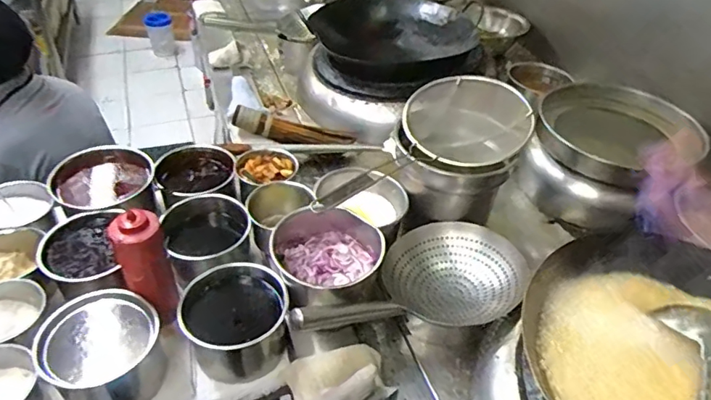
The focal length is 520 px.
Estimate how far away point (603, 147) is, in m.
1.07
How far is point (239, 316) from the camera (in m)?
0.73
